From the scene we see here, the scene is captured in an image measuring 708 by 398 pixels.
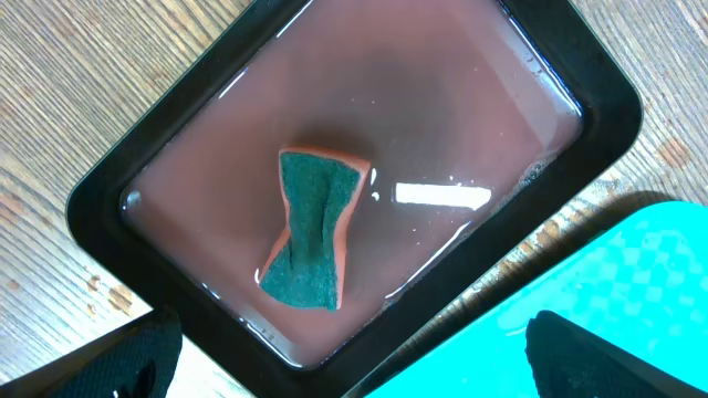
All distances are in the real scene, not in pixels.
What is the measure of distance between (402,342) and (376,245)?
0.199 feet

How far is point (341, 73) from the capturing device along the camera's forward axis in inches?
8.48

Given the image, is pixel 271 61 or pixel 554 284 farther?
pixel 554 284

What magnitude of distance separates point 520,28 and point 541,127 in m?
0.061

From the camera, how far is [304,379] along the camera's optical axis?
0.244 m

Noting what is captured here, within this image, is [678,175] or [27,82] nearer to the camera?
[27,82]

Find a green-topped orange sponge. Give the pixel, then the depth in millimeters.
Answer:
(315, 230), 205 millimeters

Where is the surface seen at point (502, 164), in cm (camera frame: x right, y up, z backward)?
(9.4, 2.3, -22.8)

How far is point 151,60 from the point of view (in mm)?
213

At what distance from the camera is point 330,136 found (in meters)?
0.222

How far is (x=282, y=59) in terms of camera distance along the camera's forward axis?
0.696ft

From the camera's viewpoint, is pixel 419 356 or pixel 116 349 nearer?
pixel 116 349

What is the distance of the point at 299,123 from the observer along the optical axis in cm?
21.9

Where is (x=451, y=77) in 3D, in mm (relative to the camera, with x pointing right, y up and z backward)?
(58, 74, -218)

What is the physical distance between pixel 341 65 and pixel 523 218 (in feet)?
0.463

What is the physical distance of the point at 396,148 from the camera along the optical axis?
225 mm

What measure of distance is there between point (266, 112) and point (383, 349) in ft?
0.526

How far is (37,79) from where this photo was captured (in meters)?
0.212
